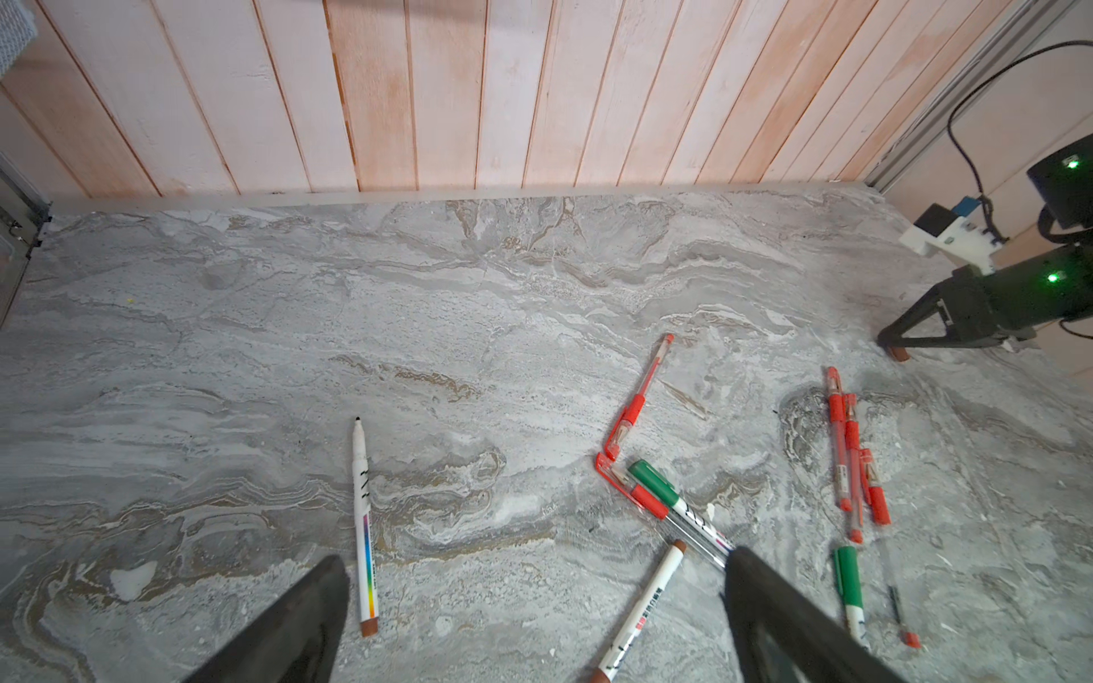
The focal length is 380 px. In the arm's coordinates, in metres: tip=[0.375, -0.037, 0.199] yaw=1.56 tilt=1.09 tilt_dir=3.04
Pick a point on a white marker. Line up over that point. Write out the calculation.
White marker: at (362, 508)
Going straight down, the gripper lands at: (482, 618)
Error right in the picture ≈ -0.085 m
Error up in the picture ≈ 0.058 m
Picture right, in the arm's axes = (cos(yaw), sin(yaw)) = (cos(1.56), sin(1.56)) = (0.011, 1.000)
Picture up, in the arm's axes = (-sin(yaw), cos(yaw)) = (-1.000, 0.011)
Move = error right × picture right + error up × picture up = -0.085 × (0.011, 1.000) + 0.058 × (-1.000, 0.011) = (-0.059, -0.084) m
Goal = tip + move = (0.375, -0.037) + (-0.059, -0.084) = (0.316, -0.121) m
Distance to move = √((-0.059)² + (-0.084)²) = 0.103 m
Already lined up (within 0.02 m)? 0.103 ≥ 0.02, so no
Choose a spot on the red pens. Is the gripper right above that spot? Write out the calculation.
Red pens: at (840, 450)
Going straight down, the gripper lands at: (482, 618)
Error right in the picture ≈ 0.327 m
Error up in the picture ≈ 0.122 m
Picture right, in the arm's axes = (cos(yaw), sin(yaw)) = (cos(1.56), sin(1.56)) = (0.011, 1.000)
Picture up, in the arm's axes = (-sin(yaw), cos(yaw)) = (-1.000, 0.011)
Move = error right × picture right + error up × picture up = 0.327 × (0.011, 1.000) + 0.122 × (-1.000, 0.011) = (-0.118, 0.328) m
Goal = tip + move = (0.375, -0.037) + (-0.118, 0.328) = (0.257, 0.291) m
Distance to move = √((-0.118)² + 0.328²) = 0.349 m
Lined up (within 0.02 m)? 0.349 ≥ 0.02, so no
